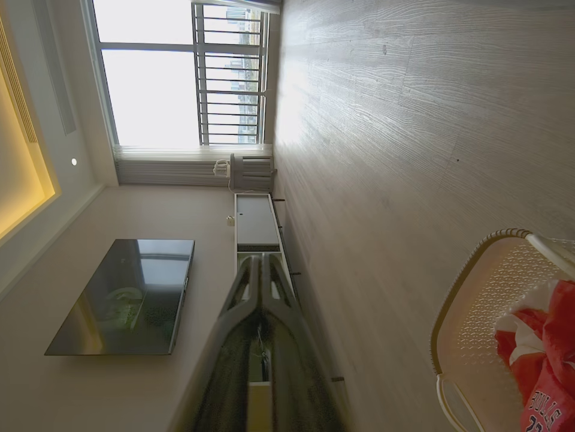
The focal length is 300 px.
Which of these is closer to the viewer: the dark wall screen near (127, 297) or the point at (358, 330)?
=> the point at (358, 330)
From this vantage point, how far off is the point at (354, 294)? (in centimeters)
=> 130.8 cm
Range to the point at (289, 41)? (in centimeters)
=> 259.8 cm
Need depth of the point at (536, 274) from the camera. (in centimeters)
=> 43.1 cm
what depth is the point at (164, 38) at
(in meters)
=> 3.479 m
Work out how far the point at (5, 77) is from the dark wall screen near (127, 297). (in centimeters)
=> 240.9 cm
